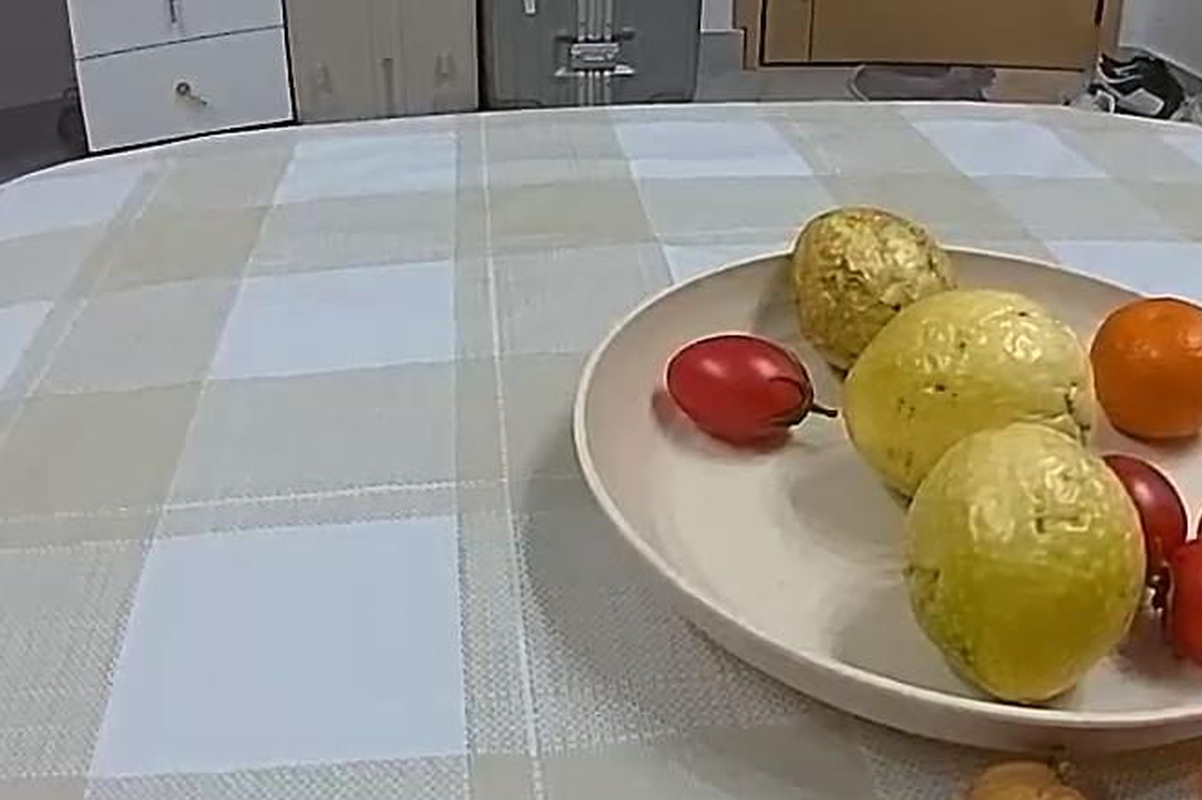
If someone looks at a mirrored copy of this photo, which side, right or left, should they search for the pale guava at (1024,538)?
left
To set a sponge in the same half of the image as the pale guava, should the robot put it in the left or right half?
right
